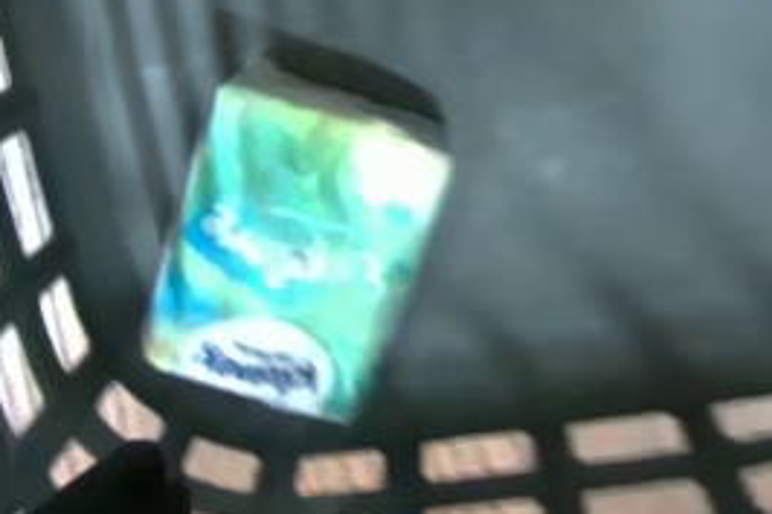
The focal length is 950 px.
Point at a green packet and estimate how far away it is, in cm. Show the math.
Location: (317, 184)
Opposite edges: (247, 392), (346, 95)
Apparent size = sqrt((346 - 247)^2 + (392 - 95)^2) = 313 px
Real size: about 7.3 cm
Distance from the camera = focal length * real size / apparent size = 950 * 7.3 / 313 = 22.2 cm
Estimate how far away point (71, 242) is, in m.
0.22
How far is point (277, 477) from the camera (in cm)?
22.2
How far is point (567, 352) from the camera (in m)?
0.24
